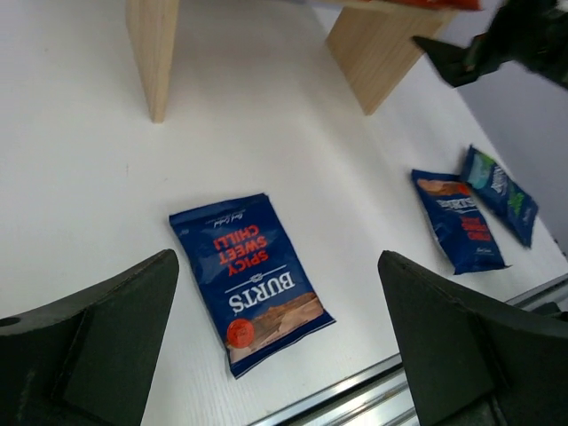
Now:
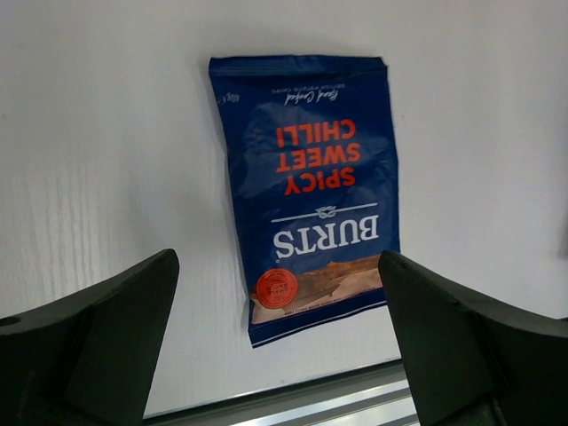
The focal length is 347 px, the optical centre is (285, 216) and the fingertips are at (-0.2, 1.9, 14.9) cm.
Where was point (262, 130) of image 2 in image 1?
[205, 243]
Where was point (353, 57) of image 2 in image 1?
[247, 197]
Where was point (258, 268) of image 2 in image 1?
[225, 323]
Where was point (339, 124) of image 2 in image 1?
[248, 229]
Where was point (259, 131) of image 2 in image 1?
[204, 244]
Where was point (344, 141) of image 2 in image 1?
[254, 237]
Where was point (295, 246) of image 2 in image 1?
[244, 303]
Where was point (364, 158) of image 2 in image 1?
[269, 243]
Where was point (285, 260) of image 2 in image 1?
[240, 313]
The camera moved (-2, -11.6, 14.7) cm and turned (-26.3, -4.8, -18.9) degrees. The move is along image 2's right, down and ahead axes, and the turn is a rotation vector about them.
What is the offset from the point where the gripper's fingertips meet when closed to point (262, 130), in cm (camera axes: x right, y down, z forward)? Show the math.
Same point in image 1: (205, 243)
Lens distortion: small
Corrected for the turn = (205, 243) rotated by (26.3, 4.8, 18.9) degrees = (252, 55)
Disparity in y = 55 - 130 = -75 px
Pixels from centre = 55 - 216 = -161 px
Depth = (focal length × move down - pixels from centre × move ahead) / disparity = (347 × (-11.6) - (-161) × 14.7) / (-75) = (-4025.2 - (-2366.7)) / (-75) = -1658.5 / (-75) = 22.1 cm
Right of the camera = (x - centre x) × depth / focal length = (262 - 285) × 22.1 / 347 = -1.5 cm
Down from the camera = (y - centre y) × depth / focal length = (130 - 216) × 22.1 / 347 = -5.5 cm
Offset = (right, down, depth) - fingertips = (-1.5, -5.5, 22.1) - (-0.2, 1.9, 14.9) = (-1.3, -7.4, 7.2) cm
Is that point where the fingertips would close? no
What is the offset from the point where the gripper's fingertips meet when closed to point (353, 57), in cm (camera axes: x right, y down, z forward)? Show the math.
Same point in image 1: (247, 197)
Lens distortion: small
Corrected for the turn = (247, 197) rotated by (26.3, 4.8, 18.9) degrees = (311, 15)
Disparity in x = 311 - 353 = -42 px
Pixels from centre = 311 - 285 = 26 px
Depth = (focal length × move right - pixels from centre × move ahead) / disparity = (347 × (-2) - 26 × 14.7) / (-42) = (-694 - 382.2) / (-42) = -1076.2 / (-42) = 25.6 cm
Right of the camera = (x - centre x) × depth / focal length = (353 - 285) × 25.6 / 347 = 5.0 cm
Down from the camera = (y - centre y) × depth / focal length = (57 - 216) × 25.6 / 347 = -11.7 cm
Offset = (right, down, depth) - fingertips = (5.0, -11.7, 25.6) - (-0.2, 1.9, 14.9) = (5.2, -13.6, 10.7) cm
Is that point where the fingertips would close? no
